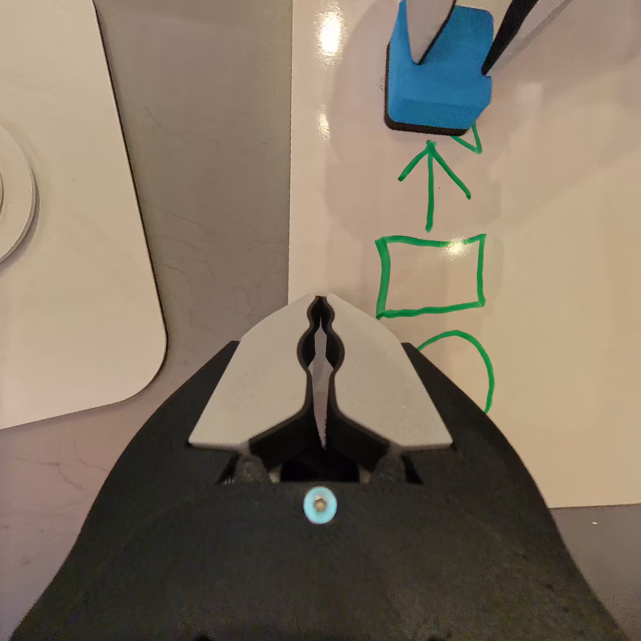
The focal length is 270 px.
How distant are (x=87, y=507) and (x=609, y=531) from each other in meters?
0.289

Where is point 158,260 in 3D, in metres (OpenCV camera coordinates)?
(-0.085, -0.031, 0.140)

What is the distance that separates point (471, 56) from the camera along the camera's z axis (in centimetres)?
13.2

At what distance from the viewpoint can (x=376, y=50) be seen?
0.500 feet

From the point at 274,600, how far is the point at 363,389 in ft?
0.154

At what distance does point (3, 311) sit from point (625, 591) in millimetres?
373

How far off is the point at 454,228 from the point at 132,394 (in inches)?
7.66

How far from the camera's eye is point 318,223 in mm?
148

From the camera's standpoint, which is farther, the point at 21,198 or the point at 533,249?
the point at 533,249

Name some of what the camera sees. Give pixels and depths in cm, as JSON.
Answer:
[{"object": "triangle", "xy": [473, 144], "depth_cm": 15.6}, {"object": "circle", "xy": [485, 364], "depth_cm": 15.4}, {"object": "arrow", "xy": [430, 187], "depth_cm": 15.4}, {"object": "round white disc", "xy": [14, 194], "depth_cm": 12.7}, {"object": "whiteboard", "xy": [555, 277], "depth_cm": 15.9}, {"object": "rectangle", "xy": [385, 267], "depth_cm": 15.0}]

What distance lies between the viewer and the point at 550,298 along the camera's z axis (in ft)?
0.520

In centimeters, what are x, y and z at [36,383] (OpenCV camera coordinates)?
(-13.8, 3.1, 13.1)

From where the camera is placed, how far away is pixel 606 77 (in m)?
0.165

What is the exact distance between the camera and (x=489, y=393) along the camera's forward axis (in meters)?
0.154

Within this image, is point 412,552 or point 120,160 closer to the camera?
point 412,552

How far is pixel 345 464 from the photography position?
0.470 feet

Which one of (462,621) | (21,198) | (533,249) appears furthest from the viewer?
(533,249)

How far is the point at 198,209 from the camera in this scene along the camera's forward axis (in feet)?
0.468
